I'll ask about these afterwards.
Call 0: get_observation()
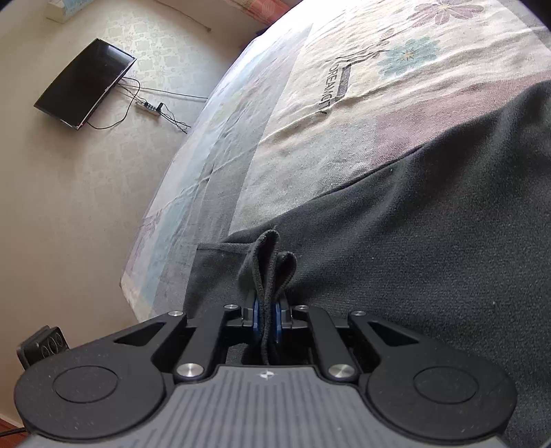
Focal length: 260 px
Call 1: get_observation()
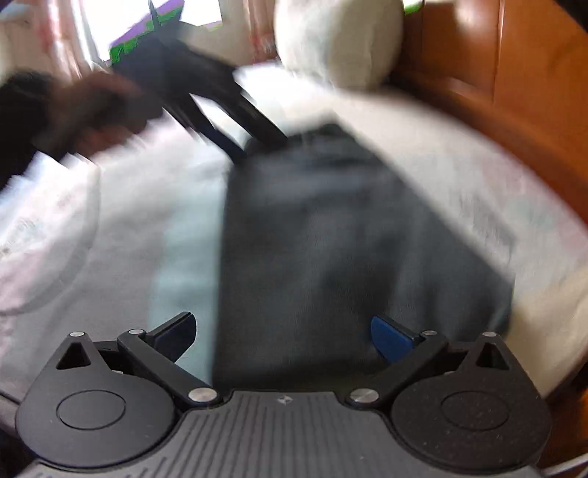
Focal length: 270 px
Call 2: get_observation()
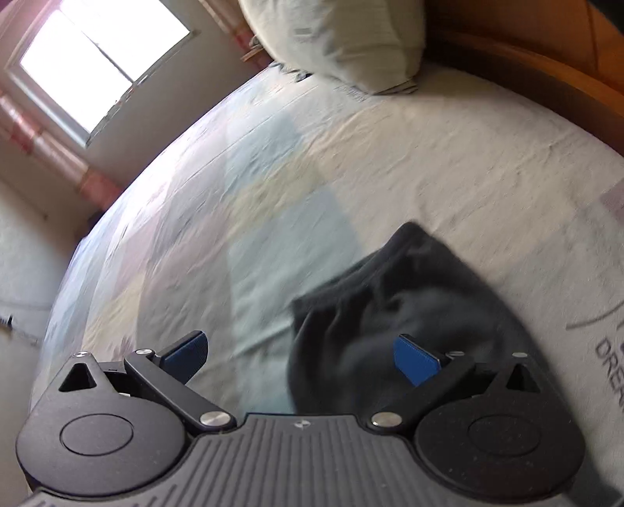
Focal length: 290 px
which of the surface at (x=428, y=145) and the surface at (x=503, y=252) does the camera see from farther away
surface at (x=428, y=145)
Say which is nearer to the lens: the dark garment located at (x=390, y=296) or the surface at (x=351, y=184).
dark garment located at (x=390, y=296)
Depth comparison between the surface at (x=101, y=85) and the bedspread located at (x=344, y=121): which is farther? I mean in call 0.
surface at (x=101, y=85)
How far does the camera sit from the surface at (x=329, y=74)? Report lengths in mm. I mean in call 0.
266
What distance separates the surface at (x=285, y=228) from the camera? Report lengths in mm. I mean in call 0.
186
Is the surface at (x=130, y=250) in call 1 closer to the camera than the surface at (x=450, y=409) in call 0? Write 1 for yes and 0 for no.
0
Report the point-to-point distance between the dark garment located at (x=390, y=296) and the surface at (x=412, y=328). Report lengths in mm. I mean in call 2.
32
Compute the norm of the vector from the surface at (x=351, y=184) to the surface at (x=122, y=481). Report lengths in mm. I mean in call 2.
351
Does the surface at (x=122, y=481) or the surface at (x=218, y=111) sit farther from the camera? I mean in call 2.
surface at (x=218, y=111)
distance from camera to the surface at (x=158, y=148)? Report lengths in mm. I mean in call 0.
1638
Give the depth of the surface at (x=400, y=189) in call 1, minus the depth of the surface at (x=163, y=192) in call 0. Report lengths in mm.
-668
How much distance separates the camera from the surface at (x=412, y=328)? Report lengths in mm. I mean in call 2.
186
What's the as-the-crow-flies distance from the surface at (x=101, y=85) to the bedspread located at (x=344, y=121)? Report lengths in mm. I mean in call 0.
1872
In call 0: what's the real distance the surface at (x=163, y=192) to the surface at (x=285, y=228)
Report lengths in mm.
833
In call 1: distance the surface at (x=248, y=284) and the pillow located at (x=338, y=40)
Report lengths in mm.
624
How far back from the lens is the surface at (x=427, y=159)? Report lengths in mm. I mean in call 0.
108
